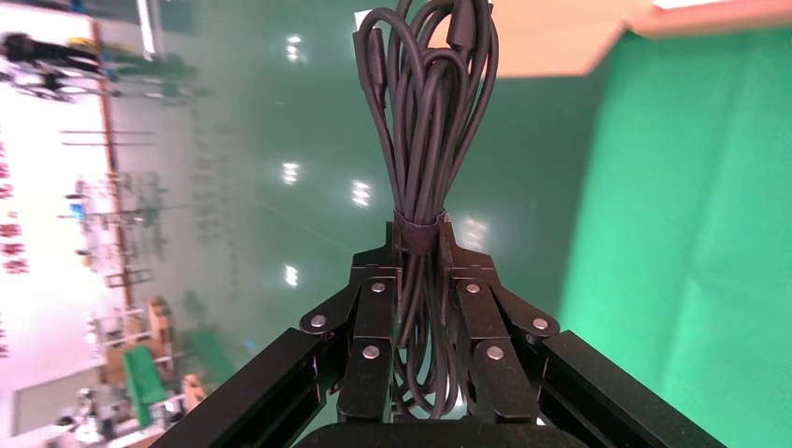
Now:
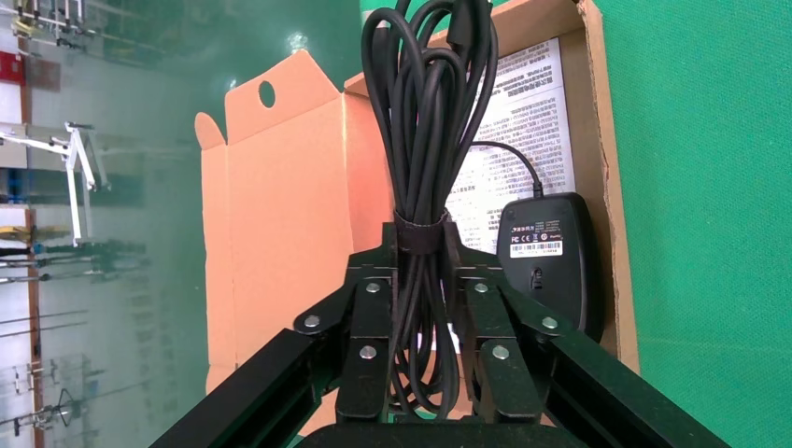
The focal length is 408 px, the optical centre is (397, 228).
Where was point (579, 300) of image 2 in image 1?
out of view
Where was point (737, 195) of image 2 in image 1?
out of view
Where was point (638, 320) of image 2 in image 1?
out of view
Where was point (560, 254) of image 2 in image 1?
out of view
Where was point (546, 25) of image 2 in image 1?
out of view
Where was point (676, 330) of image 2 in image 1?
out of view
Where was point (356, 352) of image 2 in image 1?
on the gripper
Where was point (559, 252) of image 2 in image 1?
out of view
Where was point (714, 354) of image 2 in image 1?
out of view
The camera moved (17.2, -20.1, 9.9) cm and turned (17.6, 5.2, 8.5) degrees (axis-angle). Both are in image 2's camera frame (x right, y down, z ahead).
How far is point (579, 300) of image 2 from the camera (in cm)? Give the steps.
Match in image 1: out of view, so can't triangulate
Depth ≈ 21.7 cm
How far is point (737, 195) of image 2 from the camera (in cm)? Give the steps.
Match in image 1: out of view, so can't triangulate
Depth ≈ 18.9 cm
